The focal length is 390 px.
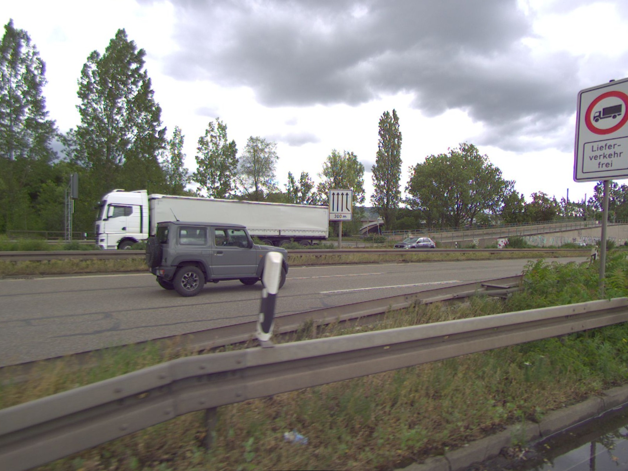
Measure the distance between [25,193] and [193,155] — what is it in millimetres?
19084

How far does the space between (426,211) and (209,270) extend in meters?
70.0

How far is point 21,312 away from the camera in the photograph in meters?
6.74

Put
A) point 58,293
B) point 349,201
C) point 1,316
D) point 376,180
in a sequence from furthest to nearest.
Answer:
1. point 376,180
2. point 349,201
3. point 58,293
4. point 1,316

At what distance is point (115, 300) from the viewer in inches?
313

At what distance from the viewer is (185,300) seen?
8220mm

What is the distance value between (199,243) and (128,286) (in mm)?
1773

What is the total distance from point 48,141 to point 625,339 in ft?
134

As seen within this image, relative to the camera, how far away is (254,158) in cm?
4696

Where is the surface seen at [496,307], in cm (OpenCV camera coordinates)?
(313, 119, 665)

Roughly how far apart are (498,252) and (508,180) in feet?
157

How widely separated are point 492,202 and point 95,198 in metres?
61.2

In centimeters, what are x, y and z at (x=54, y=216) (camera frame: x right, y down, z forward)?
(-2670, -189, 3951)

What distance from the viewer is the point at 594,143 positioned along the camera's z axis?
5574mm

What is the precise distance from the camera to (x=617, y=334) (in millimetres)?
4525

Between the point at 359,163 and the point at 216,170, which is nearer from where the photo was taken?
the point at 216,170

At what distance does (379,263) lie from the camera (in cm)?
1935

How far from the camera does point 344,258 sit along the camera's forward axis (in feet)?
65.7

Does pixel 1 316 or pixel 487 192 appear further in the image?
pixel 487 192

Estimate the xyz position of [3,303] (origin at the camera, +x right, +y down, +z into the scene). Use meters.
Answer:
(-6.08, 1.28, 7.49)

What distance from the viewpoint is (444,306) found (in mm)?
6324

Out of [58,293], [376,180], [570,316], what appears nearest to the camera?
[570,316]

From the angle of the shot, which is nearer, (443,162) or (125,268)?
(125,268)
